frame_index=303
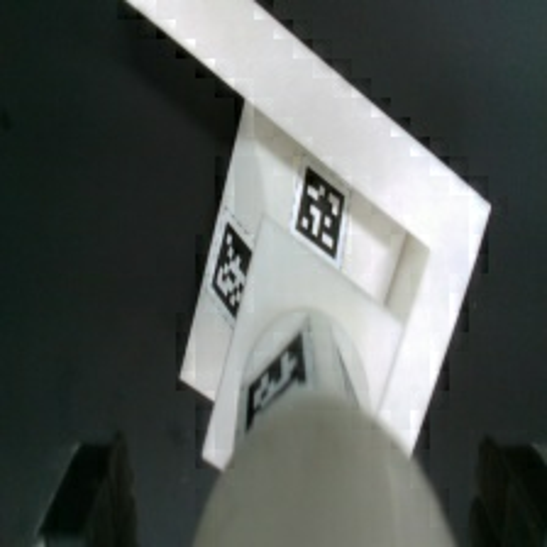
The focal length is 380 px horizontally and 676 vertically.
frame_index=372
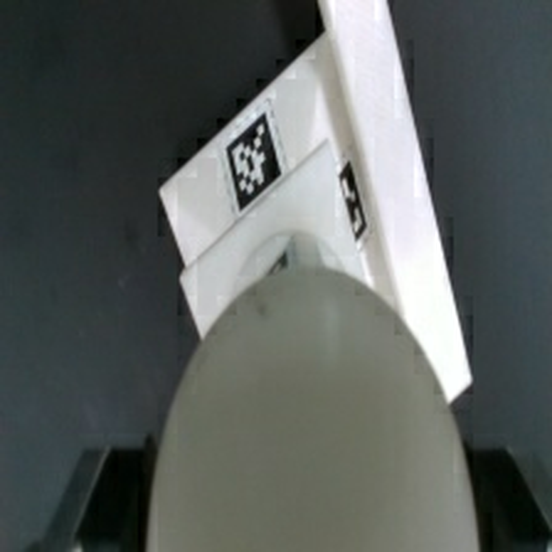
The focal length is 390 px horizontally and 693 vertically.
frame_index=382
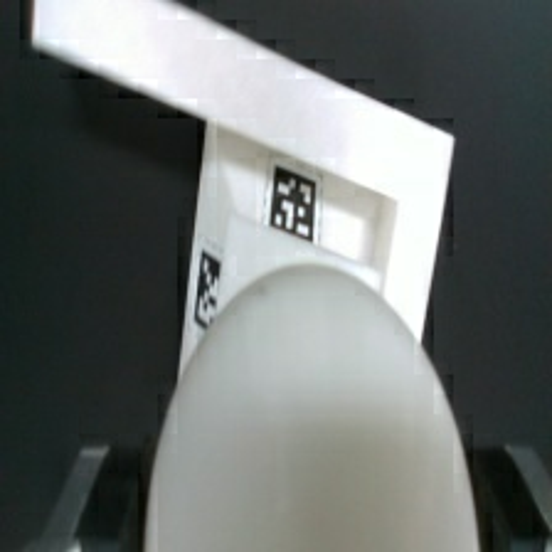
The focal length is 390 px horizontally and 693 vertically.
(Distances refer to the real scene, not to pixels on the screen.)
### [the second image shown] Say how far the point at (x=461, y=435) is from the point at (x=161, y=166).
Approx. 17.8 cm

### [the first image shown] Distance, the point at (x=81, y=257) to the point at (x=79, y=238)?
Approx. 0.6 cm

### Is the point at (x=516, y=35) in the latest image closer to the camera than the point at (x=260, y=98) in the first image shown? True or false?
False

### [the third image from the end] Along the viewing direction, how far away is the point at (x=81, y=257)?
Approx. 19.3 cm

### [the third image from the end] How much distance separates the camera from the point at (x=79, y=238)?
Approx. 19.1 cm

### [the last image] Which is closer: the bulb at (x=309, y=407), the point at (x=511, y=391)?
The bulb at (x=309, y=407)

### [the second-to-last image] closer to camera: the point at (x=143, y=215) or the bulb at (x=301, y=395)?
The bulb at (x=301, y=395)

